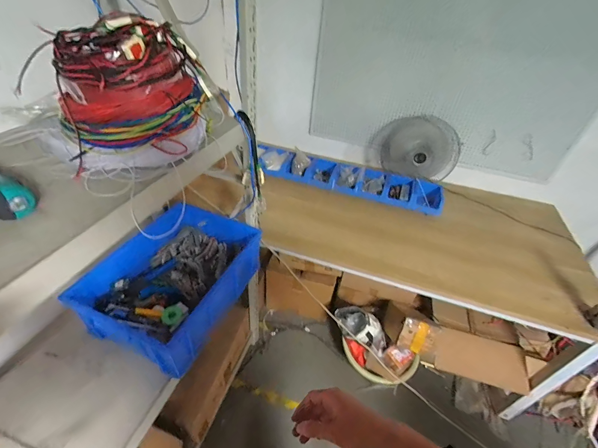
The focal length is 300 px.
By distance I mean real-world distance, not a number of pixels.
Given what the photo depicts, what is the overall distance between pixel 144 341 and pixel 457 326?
1322 millimetres

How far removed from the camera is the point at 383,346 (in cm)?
140.0

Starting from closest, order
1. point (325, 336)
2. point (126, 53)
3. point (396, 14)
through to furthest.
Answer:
point (126, 53), point (396, 14), point (325, 336)

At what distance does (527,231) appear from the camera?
4.534 feet

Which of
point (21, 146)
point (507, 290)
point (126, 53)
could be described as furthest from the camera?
point (507, 290)

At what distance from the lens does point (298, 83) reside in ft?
5.15

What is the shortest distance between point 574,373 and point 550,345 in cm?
26.3

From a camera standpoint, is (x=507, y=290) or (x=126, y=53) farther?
(x=507, y=290)

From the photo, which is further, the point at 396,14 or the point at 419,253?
the point at 419,253

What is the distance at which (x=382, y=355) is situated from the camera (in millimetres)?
1382

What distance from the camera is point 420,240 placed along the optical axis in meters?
1.43

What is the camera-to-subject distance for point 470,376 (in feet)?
4.22

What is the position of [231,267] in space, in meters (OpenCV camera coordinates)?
(-0.217, 0.142, 0.952)

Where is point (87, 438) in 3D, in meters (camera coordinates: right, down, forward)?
(-0.494, 0.501, 0.690)

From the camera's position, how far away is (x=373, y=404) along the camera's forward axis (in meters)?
1.51

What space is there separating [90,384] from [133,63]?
79.6cm

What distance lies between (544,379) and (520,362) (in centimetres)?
9.2

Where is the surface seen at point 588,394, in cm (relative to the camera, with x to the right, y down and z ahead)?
(131.6, 77.7, 134.3)

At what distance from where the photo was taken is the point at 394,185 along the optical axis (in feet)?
4.59

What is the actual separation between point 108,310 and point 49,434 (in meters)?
0.28

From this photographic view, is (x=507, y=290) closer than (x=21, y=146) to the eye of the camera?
No

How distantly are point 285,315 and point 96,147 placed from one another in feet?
4.61

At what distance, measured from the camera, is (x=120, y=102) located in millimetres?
522
